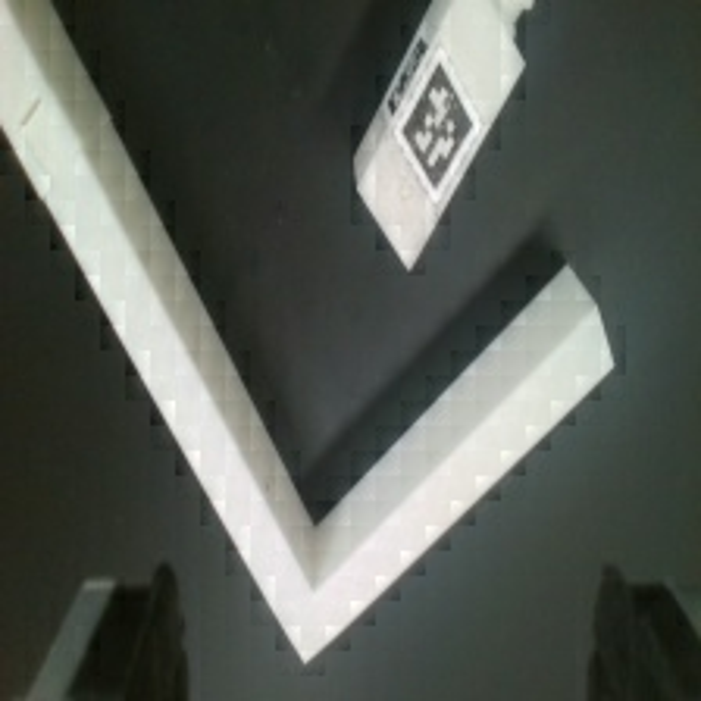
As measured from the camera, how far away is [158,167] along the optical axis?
0.218m

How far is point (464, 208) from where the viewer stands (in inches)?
9.07

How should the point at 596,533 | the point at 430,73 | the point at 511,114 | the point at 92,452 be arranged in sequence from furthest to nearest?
1. the point at 596,533
2. the point at 92,452
3. the point at 511,114
4. the point at 430,73

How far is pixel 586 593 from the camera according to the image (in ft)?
0.954

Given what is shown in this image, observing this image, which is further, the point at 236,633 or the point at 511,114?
the point at 236,633

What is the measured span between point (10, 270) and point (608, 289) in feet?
0.924

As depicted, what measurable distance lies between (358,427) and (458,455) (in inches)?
2.09

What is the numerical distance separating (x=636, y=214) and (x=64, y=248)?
0.266 metres

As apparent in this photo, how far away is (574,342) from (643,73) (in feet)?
0.243

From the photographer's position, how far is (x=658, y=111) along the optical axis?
0.737 ft

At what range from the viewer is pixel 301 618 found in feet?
0.817

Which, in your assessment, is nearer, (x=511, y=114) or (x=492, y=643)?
(x=511, y=114)

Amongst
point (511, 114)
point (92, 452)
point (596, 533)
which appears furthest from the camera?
point (596, 533)

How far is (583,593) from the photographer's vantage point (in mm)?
291

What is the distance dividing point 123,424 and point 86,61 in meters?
0.098

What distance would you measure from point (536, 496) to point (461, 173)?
0.128 m

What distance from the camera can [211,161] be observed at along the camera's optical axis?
0.218 metres

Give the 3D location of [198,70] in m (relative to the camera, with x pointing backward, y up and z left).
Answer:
(-0.210, 0.065, 0.066)

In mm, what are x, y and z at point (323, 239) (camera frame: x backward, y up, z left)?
(-230, 28, 15)

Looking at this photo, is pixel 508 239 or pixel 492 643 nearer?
pixel 508 239

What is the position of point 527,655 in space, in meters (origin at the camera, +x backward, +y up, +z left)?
(-0.300, -0.106, -0.104)

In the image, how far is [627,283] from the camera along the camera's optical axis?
0.244 m

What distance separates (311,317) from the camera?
0.239 meters
